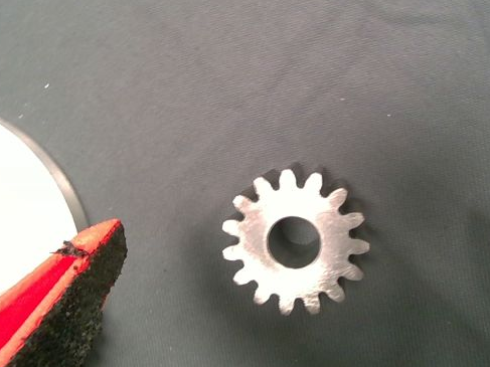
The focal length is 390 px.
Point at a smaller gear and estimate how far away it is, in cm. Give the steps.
Location: (252, 247)
Opposite edges: (254, 283), (346, 191)
Span in pixels = √((346 - 254)² + (283 - 191)²) = 130 px
Actual span ≈ 3.8 cm
Depth = focal length × actual span / span in pixels = 390 × 3.8 / 130 = 11.4 cm
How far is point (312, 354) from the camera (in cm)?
13.3
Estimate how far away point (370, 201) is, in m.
0.129
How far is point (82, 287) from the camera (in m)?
0.075
